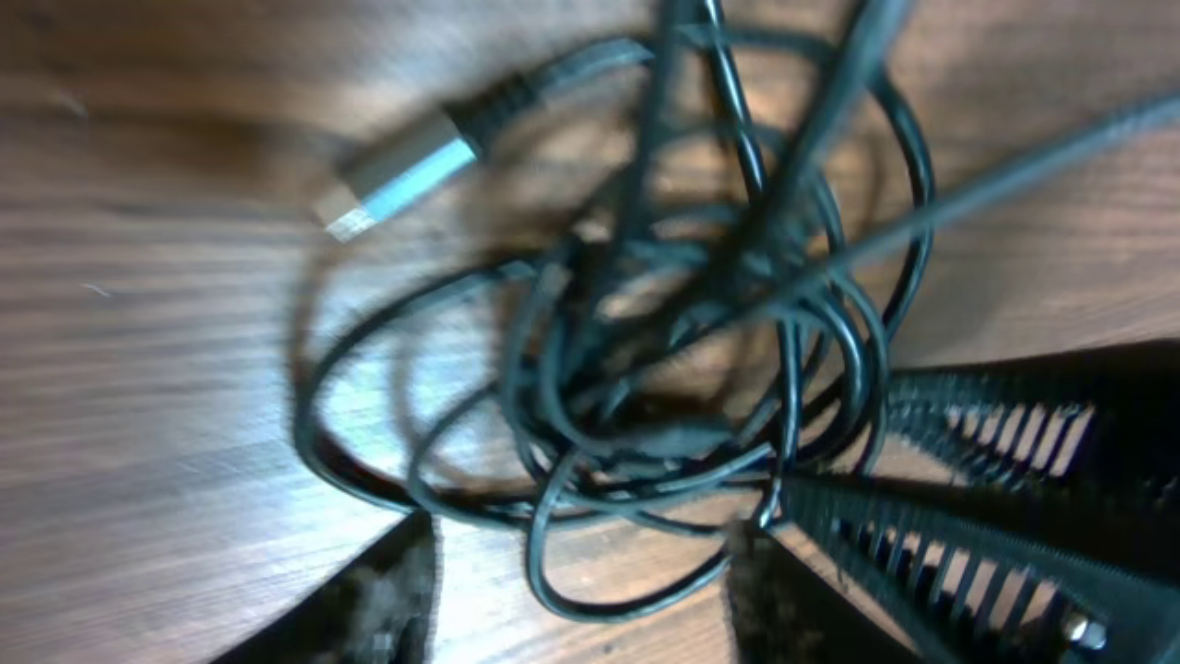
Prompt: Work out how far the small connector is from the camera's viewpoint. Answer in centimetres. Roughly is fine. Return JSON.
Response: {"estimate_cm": 10}

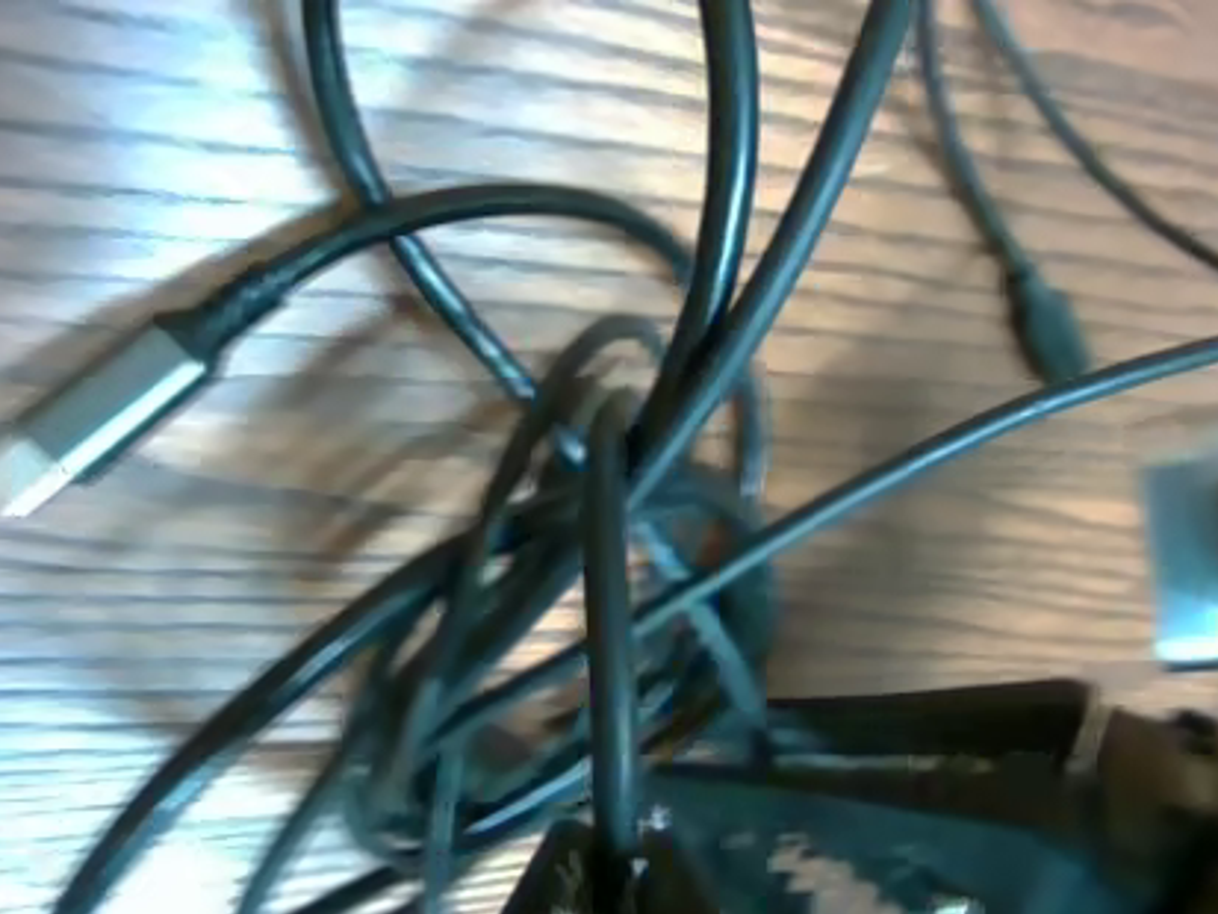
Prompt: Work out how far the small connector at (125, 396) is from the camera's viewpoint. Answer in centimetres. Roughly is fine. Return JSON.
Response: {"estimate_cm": 14}

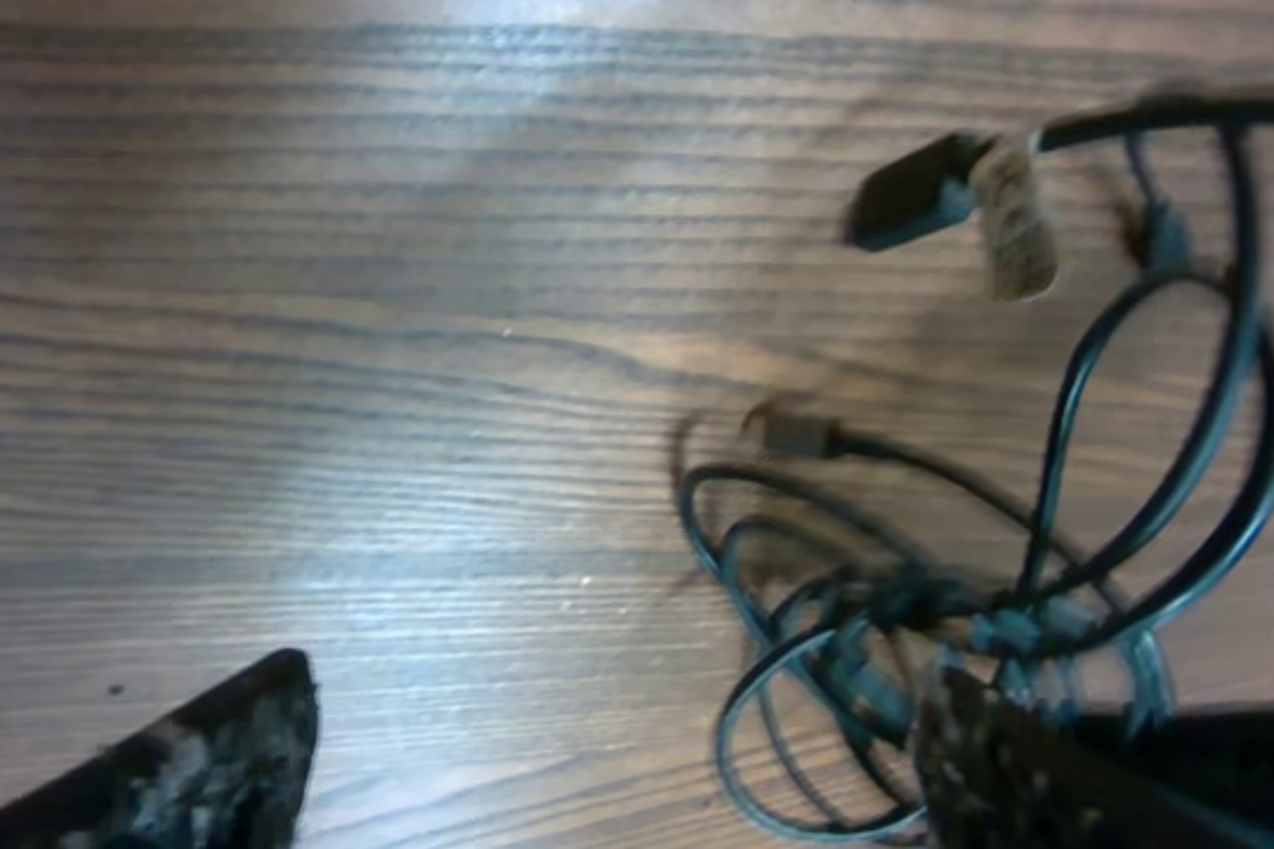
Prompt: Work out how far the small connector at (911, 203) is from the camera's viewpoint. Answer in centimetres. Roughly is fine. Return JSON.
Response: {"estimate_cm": 21}

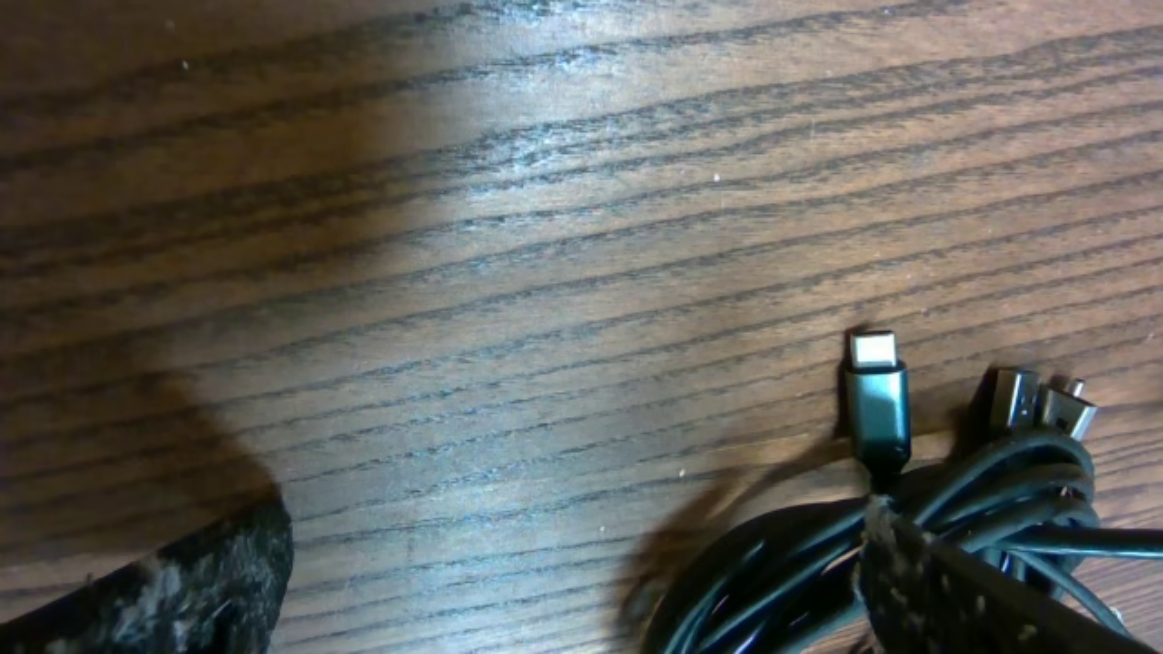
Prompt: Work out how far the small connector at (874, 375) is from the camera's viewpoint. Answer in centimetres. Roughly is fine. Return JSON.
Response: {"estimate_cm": 12}

